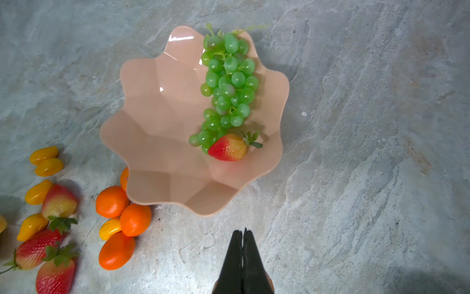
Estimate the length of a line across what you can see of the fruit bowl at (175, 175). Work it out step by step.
Real size: about 23.5 cm
Edge pixels: (184, 206), (202, 35)
Size in the image = sqrt((202 - 184)^2 + (206 - 35)^2) = 172 px
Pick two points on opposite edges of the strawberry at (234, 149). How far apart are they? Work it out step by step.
Real size: about 3.3 cm
Edge pixels: (234, 134), (235, 160)
Size in the image = sqrt((235 - 234)^2 + (160 - 134)^2) = 26 px
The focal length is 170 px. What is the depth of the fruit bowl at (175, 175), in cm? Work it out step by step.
Depth = focal length * real size / size in the image = 170 * 23.5 / 172 = 23.2 cm
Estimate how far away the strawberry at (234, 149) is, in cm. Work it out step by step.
Depth = focal length * real size / size in the image = 170 * 3.3 / 26 = 21.6 cm
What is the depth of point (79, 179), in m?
0.282
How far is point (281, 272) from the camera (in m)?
0.225
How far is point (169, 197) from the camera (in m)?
0.210
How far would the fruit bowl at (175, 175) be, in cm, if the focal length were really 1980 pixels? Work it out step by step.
Depth = focal length * real size / size in the image = 1980 * 23.5 / 172 = 270.5 cm
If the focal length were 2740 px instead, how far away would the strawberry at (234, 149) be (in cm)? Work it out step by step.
Depth = focal length * real size / size in the image = 2740 * 3.3 / 26 = 347.8 cm
